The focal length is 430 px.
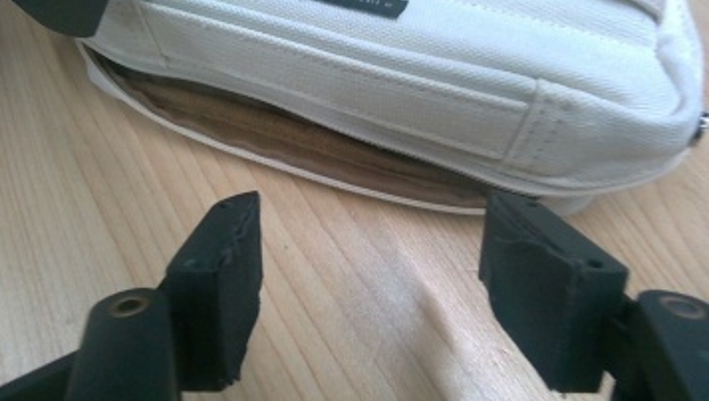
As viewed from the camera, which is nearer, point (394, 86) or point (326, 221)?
point (394, 86)

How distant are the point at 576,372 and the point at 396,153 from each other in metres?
0.091

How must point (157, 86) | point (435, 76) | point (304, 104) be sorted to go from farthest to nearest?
point (157, 86) → point (304, 104) → point (435, 76)

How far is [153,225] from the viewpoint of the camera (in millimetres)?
145

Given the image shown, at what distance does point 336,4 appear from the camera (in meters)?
0.117

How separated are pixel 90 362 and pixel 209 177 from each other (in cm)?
10.7

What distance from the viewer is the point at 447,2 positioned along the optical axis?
120mm

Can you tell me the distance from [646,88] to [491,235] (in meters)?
0.062

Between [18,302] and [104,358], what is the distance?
0.361 feet

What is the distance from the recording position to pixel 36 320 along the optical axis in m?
0.130

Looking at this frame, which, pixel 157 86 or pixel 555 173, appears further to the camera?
pixel 157 86

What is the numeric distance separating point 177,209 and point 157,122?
36mm

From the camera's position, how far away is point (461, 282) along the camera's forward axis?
140mm

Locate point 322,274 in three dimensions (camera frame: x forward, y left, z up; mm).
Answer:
(139, 10, -24)

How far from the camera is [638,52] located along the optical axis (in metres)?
0.119

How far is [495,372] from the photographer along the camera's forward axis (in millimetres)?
128

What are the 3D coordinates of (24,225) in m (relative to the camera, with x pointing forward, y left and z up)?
(0.144, 0.114, -0.009)

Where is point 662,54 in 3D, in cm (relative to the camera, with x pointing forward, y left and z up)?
(12.4, -8.6, 4.1)

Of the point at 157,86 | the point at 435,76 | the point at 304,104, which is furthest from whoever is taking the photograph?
the point at 157,86

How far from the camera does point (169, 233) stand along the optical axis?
0.471ft

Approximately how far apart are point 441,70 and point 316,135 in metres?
0.055

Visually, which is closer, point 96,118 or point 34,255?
point 34,255

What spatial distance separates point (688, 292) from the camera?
14.1 cm
